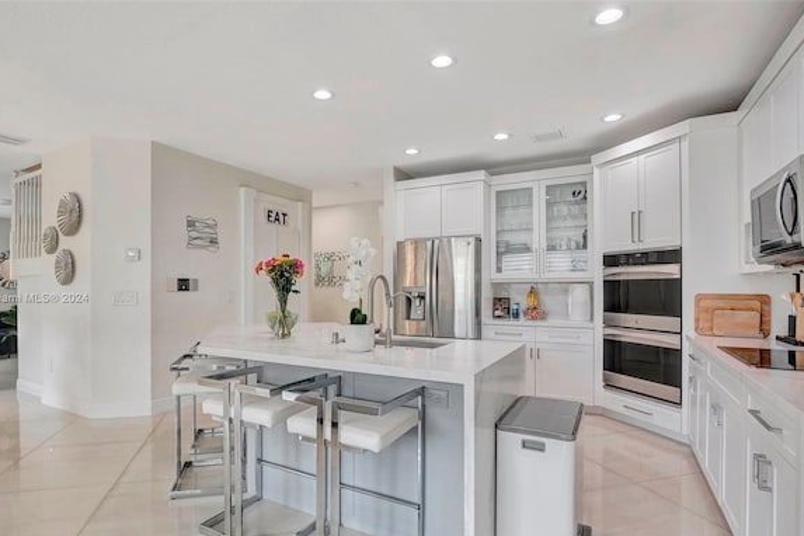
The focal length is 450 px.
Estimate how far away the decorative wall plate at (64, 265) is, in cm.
431.6
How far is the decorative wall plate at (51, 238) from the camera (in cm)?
452.7
